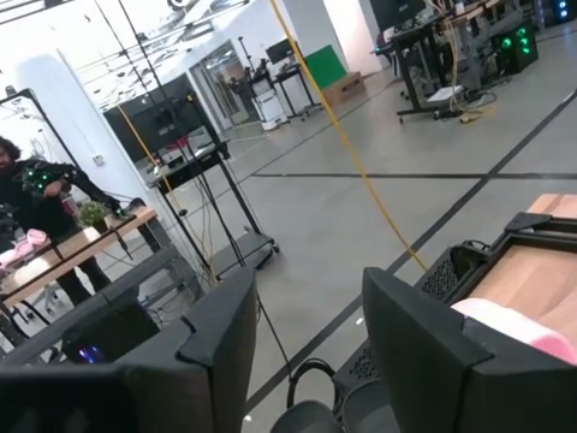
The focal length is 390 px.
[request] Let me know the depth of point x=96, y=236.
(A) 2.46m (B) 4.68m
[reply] (A)
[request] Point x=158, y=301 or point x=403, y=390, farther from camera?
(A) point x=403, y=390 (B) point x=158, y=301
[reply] (B)
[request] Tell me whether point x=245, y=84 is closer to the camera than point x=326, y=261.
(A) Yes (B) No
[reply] (B)
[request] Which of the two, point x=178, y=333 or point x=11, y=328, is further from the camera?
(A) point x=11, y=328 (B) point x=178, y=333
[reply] (A)
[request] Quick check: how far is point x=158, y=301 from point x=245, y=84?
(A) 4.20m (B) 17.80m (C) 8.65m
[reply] (A)
